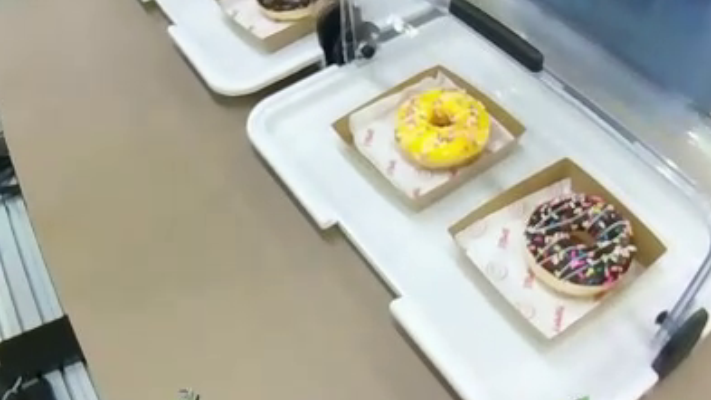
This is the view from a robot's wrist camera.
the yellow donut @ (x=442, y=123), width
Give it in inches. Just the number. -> 3.5
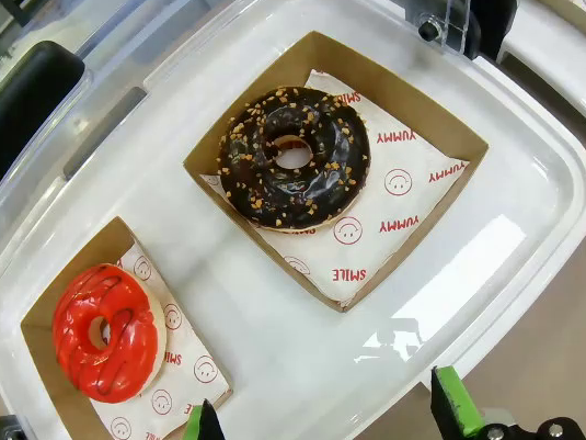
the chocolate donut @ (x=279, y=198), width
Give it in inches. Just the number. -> 3.6
